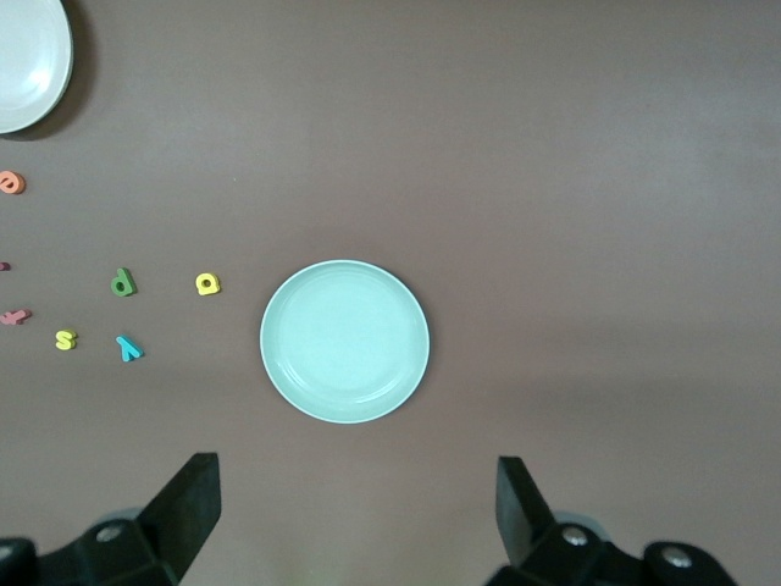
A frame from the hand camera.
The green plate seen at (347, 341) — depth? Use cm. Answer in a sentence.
Measured from the camera, the green plate is 57.2 cm away.
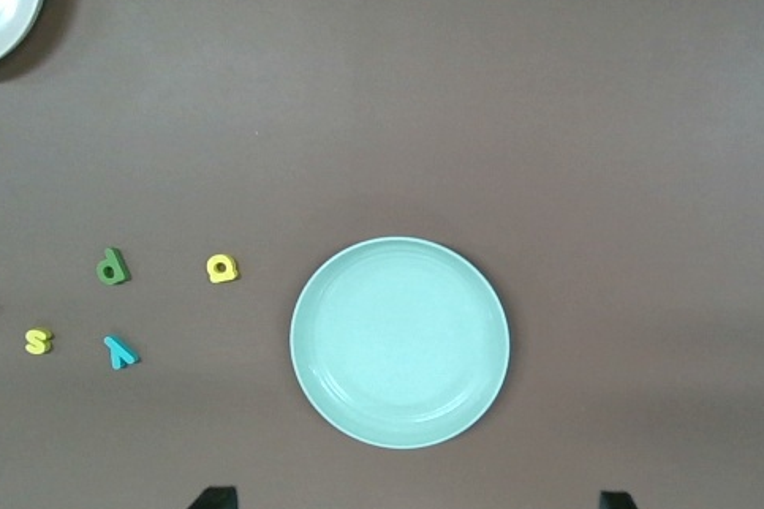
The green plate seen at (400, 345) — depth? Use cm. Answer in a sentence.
Measured from the camera, the green plate is 57.3 cm away.
